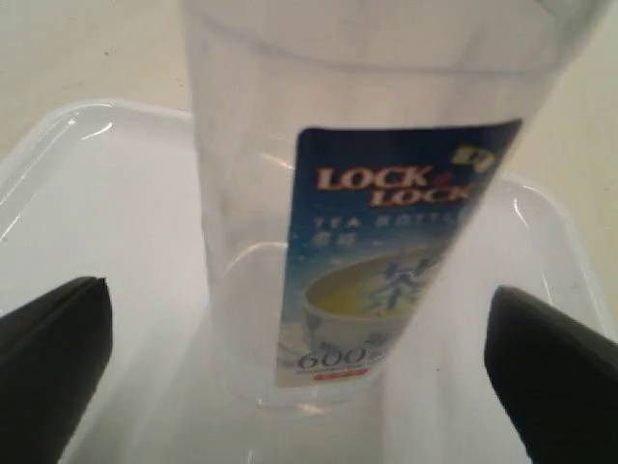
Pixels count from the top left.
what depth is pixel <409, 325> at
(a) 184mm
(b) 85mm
(a) 184mm
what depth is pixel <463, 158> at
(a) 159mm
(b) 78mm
(b) 78mm
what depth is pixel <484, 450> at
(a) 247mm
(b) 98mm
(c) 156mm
(c) 156mm
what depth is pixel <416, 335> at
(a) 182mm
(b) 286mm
(a) 182mm
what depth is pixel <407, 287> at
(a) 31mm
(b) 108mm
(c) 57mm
(b) 108mm
